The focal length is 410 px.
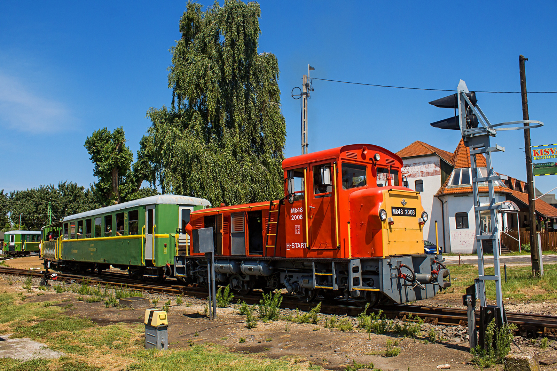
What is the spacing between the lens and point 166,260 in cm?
1530

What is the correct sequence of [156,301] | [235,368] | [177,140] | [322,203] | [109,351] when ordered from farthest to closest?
[177,140], [156,301], [322,203], [109,351], [235,368]

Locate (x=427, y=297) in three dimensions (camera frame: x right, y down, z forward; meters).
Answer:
(3.46, 2.60, 9.47)

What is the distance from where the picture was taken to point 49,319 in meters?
9.91

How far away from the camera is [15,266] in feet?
98.1

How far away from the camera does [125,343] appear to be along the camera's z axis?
25.0 ft

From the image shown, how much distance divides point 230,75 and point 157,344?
769 inches

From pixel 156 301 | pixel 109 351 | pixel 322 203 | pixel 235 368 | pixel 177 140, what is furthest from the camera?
pixel 177 140

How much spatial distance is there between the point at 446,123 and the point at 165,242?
11.2 meters

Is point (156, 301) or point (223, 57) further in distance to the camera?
point (223, 57)

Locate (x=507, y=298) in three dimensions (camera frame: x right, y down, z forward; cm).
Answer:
(649, 320, 1152)

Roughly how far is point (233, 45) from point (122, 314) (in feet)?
61.1

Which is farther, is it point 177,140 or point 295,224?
point 177,140

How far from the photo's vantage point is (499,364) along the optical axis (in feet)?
19.1

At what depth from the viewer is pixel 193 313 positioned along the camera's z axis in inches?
414

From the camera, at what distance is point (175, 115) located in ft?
82.0

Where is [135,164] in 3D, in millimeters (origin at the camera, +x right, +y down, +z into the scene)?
(-13041, -1901, 37031)

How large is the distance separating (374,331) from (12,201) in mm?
87382

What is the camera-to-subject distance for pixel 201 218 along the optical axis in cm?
1418

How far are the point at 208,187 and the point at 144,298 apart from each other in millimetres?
10986

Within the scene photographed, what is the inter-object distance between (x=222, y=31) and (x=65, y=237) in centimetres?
1513

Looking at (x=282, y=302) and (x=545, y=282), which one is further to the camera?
(x=545, y=282)

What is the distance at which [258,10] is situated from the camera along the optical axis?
25234 mm
